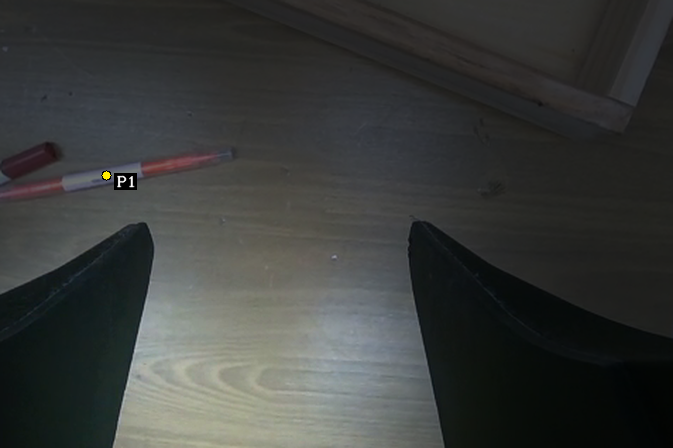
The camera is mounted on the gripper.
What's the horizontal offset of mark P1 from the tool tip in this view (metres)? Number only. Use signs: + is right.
-0.109
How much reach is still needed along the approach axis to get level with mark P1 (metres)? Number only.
0.127
